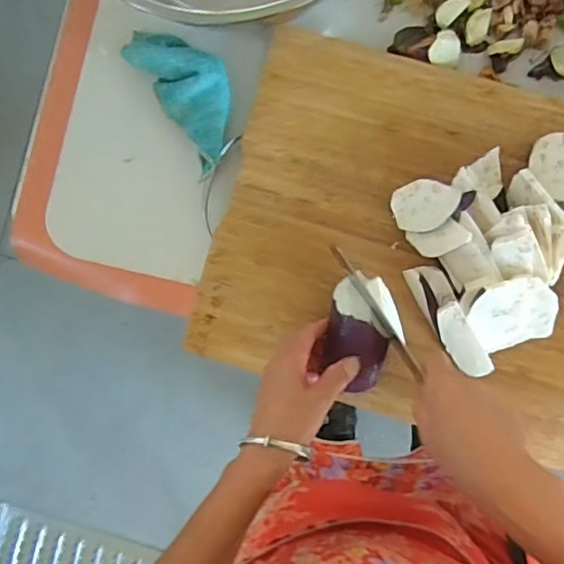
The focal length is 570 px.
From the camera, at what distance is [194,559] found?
38.1 centimetres

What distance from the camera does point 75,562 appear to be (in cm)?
126.2

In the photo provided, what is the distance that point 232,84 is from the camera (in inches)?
22.87

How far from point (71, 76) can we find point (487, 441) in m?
0.509

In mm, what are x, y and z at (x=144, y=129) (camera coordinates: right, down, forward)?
(-138, -152, 575)

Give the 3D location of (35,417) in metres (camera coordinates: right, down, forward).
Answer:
(-0.550, 0.302, 1.284)

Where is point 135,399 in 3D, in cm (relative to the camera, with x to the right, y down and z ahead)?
(-33.4, 26.8, 130.6)

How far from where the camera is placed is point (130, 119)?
0.574 m

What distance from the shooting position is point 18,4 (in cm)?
151.6

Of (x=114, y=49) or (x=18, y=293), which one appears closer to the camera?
(x=114, y=49)

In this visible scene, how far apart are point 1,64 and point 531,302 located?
4.900 feet

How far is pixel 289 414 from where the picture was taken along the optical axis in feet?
1.420

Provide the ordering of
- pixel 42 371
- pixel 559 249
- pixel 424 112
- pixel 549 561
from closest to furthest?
pixel 549 561 → pixel 559 249 → pixel 424 112 → pixel 42 371

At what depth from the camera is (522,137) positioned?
0.540 meters

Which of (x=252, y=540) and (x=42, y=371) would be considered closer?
(x=252, y=540)

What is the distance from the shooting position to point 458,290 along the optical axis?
52.3 cm

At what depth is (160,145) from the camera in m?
0.575

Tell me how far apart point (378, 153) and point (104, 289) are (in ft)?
0.998

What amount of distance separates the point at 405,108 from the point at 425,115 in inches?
0.79

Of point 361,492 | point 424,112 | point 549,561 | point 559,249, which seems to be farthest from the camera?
point 361,492

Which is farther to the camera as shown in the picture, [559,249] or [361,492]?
[361,492]

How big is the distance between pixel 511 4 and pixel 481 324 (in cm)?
30.3

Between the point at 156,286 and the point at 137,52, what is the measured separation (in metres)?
0.228
